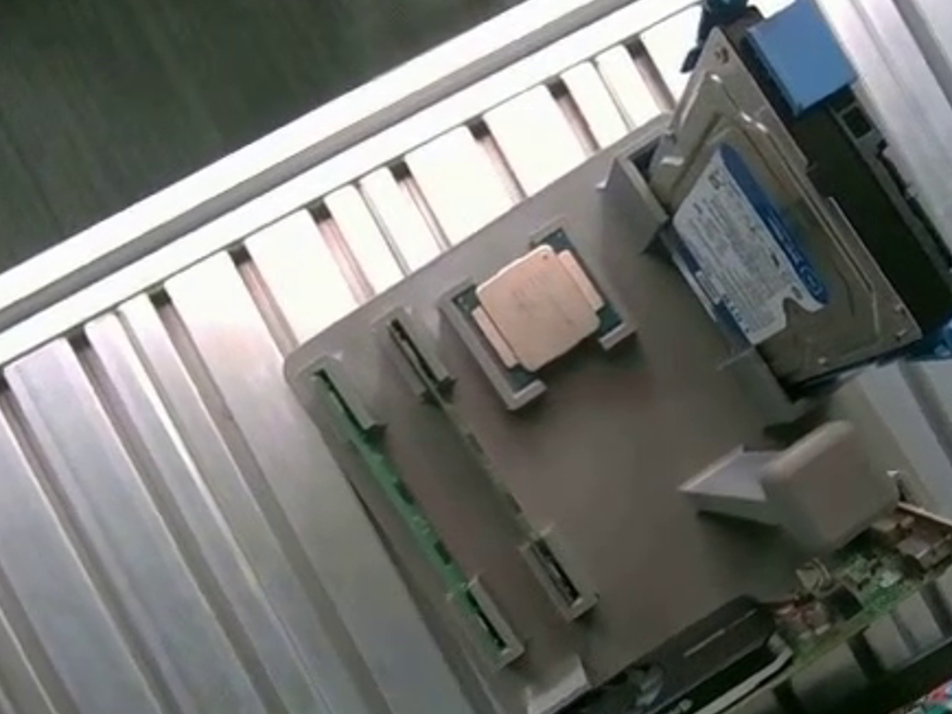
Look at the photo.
Which side of the ram at (390, 491) is the square silver processor at (541, 309) on, left or right?
a: left
b: right
b
If you're looking at the square silver processor at (541, 309) in the image and want to look at the ram at (390, 491) next, which way do you shift your gaze, left or right?
a: right
b: left
b
